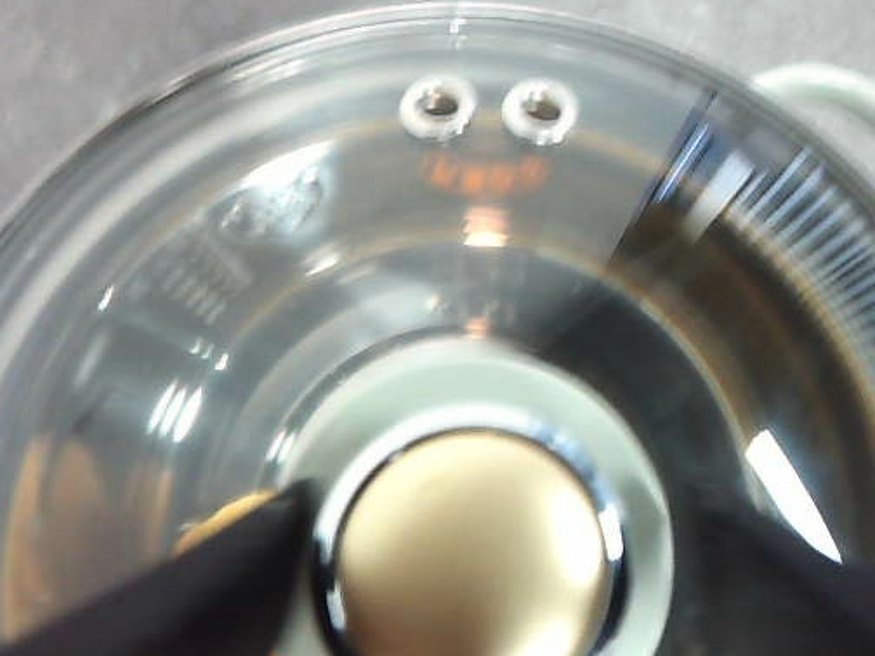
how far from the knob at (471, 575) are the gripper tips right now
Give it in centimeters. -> 2.3 cm
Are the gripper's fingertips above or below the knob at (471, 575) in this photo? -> above
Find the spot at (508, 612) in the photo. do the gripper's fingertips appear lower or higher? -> higher
